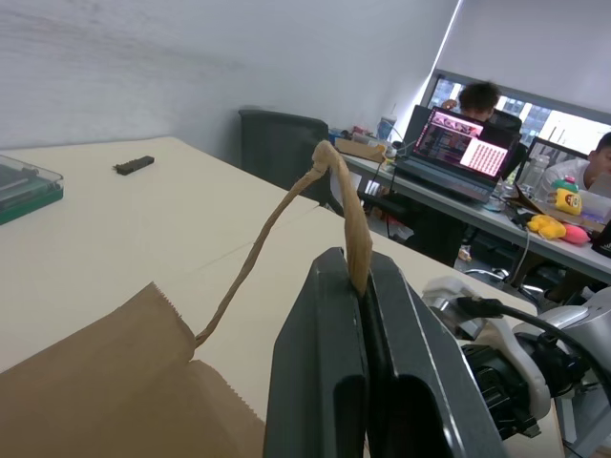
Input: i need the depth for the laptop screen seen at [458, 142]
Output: 51.2 inches
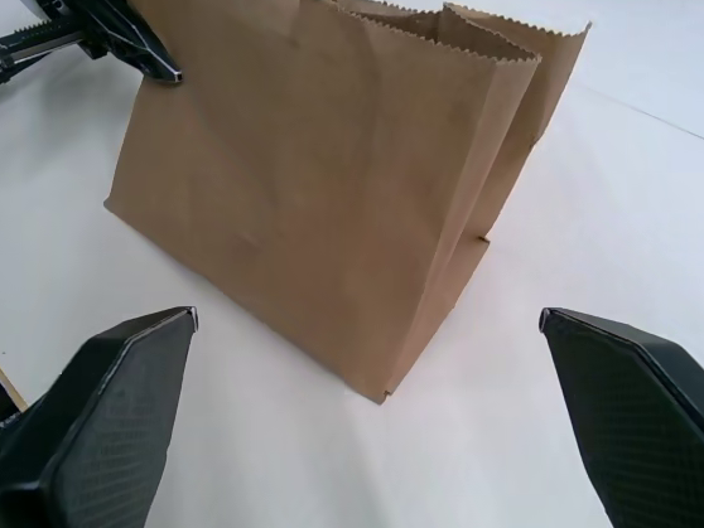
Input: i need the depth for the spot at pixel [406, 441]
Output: 8.1 inches
